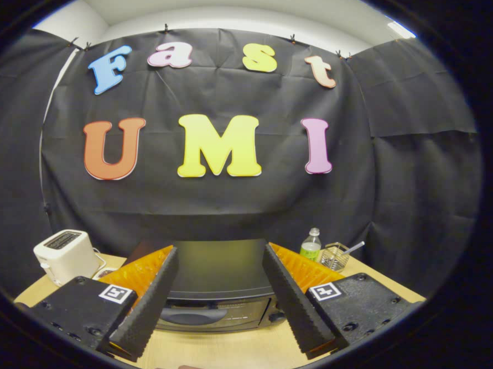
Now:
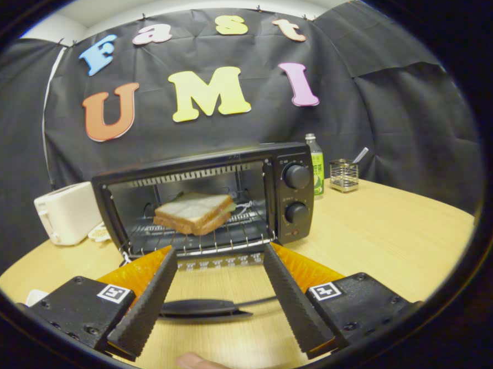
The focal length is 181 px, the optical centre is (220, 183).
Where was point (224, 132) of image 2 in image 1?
[229, 196]
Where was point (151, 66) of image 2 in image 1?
[163, 98]
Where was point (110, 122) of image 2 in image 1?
[111, 160]
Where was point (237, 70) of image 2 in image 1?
[255, 122]
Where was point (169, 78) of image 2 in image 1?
[180, 120]
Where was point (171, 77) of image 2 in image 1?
[182, 119]
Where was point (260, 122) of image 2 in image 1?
[268, 189]
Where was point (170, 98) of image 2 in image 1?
[177, 146]
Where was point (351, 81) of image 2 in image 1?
[370, 141]
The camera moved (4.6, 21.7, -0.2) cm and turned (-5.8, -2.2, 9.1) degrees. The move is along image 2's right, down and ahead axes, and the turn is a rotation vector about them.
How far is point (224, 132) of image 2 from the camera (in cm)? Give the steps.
Same point in image 1: (229, 196)
Lens distortion: too large to triangulate
Estimated depth ≈ 72.5 cm
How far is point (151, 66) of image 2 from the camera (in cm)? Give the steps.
Same point in image 1: (163, 98)
Lens distortion: too large to triangulate
Estimated depth ≈ 66.6 cm
